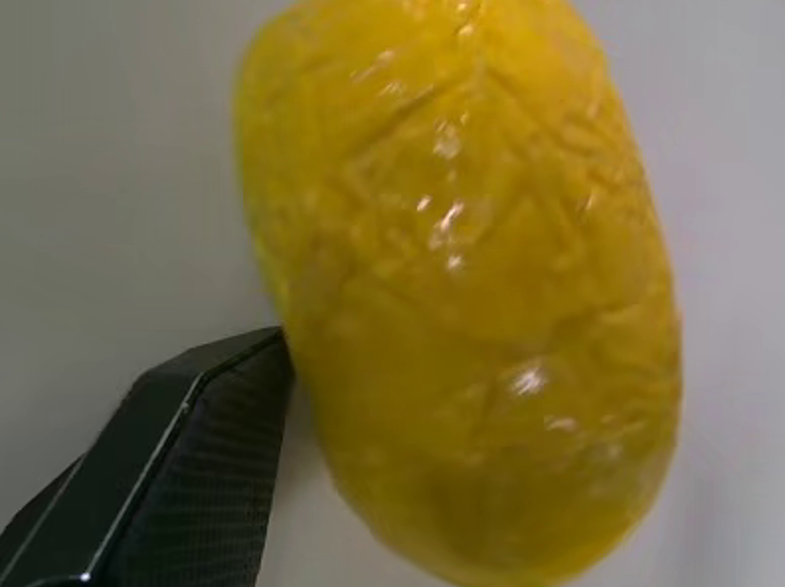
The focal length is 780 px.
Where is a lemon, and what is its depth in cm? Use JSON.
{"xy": [467, 269], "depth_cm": 7.3}
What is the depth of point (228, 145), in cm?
10.2
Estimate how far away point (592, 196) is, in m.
0.078
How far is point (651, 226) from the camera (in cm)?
8.7
